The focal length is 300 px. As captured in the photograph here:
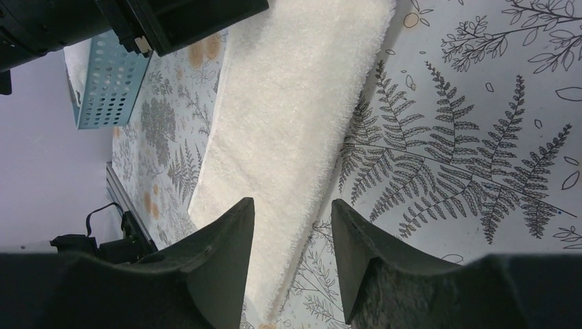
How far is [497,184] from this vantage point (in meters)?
0.140

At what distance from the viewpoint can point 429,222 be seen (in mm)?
165

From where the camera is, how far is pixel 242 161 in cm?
28.3

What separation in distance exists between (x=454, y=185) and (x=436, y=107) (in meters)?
0.042

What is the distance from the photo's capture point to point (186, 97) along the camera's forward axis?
14.94 inches

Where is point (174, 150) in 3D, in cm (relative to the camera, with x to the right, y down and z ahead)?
(-16.9, -2.5, 42.0)

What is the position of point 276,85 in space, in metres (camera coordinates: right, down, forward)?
(-0.015, -0.070, 0.251)

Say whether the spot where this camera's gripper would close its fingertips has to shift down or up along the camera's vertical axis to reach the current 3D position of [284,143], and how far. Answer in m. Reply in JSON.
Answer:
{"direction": "up", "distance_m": 0.037}

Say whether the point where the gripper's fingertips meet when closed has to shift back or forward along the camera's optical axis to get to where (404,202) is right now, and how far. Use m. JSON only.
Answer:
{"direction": "forward", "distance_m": 0.026}

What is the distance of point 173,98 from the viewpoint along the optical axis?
1.350ft

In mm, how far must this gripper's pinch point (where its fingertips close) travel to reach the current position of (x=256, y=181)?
123

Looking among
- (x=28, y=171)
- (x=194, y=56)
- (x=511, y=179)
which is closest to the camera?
(x=511, y=179)

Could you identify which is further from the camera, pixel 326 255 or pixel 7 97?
pixel 7 97

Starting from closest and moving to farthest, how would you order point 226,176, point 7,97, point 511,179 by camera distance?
point 511,179 < point 226,176 < point 7,97

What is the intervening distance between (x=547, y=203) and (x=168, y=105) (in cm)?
42.7

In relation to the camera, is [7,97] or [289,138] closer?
[289,138]

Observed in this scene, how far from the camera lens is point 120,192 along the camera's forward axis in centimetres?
66.3

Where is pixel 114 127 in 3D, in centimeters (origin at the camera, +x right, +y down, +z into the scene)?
(-41.0, -9.3, 67.5)

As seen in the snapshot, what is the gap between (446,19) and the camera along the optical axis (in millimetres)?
151

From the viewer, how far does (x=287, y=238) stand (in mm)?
245

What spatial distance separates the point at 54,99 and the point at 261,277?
0.634m

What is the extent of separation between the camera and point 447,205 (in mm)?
158

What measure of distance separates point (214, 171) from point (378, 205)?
199mm

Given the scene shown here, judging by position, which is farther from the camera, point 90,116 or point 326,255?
point 90,116

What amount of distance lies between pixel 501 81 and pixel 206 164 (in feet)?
0.919

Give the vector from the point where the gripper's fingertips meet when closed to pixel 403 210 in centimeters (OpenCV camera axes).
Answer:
(6.6, 0.8, 2.6)

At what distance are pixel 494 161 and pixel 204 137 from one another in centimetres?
29.4
